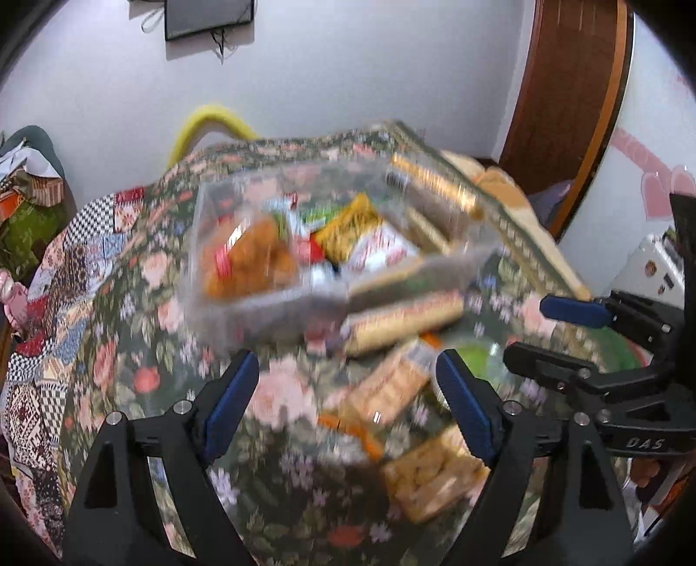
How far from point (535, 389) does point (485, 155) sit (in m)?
2.289

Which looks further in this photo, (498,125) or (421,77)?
(498,125)

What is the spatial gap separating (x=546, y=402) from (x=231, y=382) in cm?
24.2

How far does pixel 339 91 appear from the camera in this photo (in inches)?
44.81

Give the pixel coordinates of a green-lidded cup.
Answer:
(473, 362)

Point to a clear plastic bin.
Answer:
(217,300)

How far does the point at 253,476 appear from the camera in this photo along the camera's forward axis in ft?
0.467

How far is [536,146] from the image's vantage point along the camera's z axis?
143.5 centimetres

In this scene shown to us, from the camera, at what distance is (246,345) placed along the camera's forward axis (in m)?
0.202

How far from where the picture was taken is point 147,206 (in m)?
0.486

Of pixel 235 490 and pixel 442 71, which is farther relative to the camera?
pixel 442 71

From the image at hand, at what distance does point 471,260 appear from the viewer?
0.680ft

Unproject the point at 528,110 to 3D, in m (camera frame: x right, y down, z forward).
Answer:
(1.343, -1.276, 1.349)

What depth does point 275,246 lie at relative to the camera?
0.164 m

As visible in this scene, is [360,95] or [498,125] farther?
[498,125]

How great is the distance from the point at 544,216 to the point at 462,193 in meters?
1.559

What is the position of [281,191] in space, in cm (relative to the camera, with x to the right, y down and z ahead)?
(-7.2, -9.6, 27.0)

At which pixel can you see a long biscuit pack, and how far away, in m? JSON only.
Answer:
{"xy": [405, 318], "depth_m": 0.188}

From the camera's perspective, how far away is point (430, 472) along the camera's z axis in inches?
4.81

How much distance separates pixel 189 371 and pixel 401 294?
0.195 m
